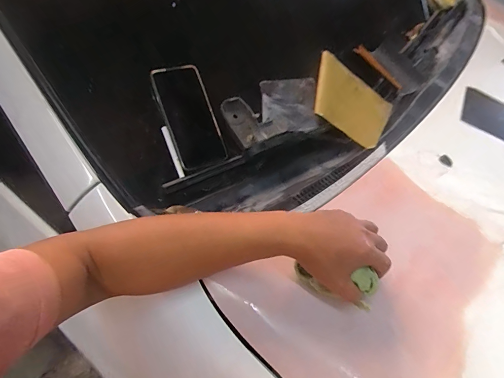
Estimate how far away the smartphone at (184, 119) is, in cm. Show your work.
Edges: (170, 67), (209, 166)
Real size parallel to the image plane ≈ 16.8 cm
Size in the image = √((209 - 170)² + (166 - 67)²) = 106 px
Focal length ≈ 350 px
Distance from the camera = focal length × real size / size in the image = 350 × 16.8 / 106 = 55.5 cm
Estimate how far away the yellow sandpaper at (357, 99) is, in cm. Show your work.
Edges: (323, 51), (373, 147)
Real size parallel to the image plane ≈ 21.4 cm
Size in the image = √((373 - 323)² + (147 - 51)²) = 108 px
Distance from the camera = focal length × real size / size in the image = 350 × 21.4 / 108 = 69.4 cm
